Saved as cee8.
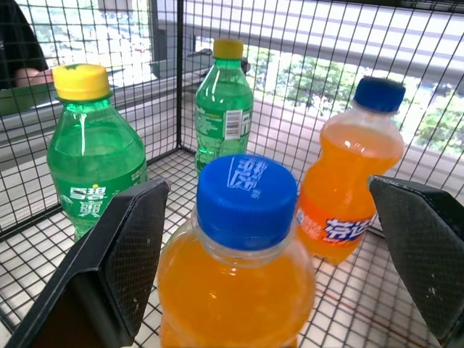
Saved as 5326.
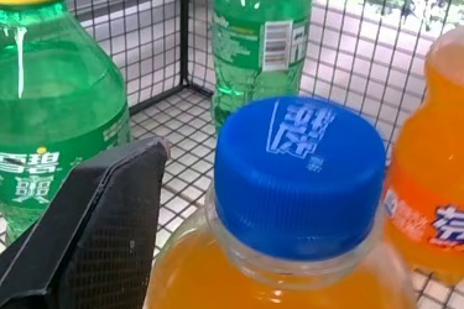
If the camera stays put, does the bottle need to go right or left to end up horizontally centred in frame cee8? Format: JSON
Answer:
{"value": "right"}
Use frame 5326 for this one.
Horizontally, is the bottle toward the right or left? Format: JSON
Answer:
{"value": "left"}
